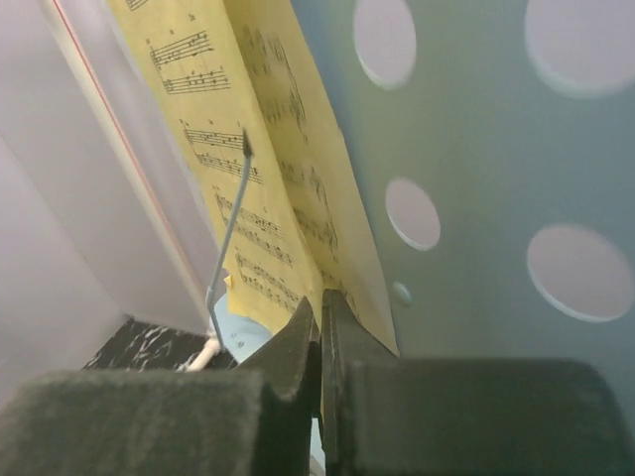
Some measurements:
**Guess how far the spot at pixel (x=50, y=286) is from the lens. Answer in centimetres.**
92.7 centimetres

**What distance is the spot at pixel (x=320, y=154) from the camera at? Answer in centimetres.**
12.6 centimetres

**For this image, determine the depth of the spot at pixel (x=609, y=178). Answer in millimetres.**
64 millimetres

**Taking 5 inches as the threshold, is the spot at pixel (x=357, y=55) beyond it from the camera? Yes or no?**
no

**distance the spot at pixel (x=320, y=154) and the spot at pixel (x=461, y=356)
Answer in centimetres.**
7.1 centimetres

